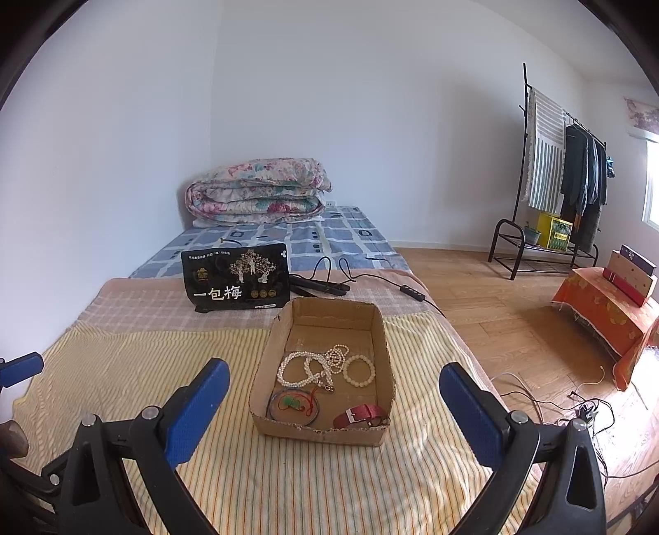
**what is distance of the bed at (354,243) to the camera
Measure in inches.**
39.5

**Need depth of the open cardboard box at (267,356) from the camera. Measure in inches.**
13.8

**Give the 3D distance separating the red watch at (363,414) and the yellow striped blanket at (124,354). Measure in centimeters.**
46.7

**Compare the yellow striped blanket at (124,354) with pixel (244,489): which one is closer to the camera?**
pixel (244,489)

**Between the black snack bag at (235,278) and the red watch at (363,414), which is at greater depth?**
black snack bag

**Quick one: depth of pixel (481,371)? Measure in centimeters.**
40.0

